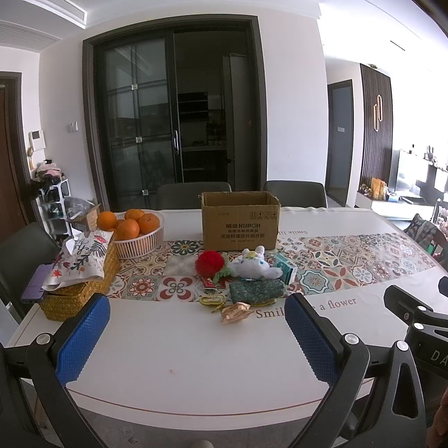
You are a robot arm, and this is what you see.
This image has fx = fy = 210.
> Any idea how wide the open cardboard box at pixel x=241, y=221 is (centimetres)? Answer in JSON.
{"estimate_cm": 23.3}
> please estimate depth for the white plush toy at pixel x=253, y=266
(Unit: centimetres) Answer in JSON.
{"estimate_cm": 50.4}
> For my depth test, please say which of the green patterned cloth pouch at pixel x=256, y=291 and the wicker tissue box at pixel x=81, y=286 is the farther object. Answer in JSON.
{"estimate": "green patterned cloth pouch"}
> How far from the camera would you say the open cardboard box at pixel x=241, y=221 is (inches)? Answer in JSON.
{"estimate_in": 24.0}
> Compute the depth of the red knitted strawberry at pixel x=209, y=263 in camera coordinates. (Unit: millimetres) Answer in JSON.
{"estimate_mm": 526}
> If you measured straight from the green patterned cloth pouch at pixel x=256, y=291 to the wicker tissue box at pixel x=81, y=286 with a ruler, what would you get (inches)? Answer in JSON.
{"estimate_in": 15.5}
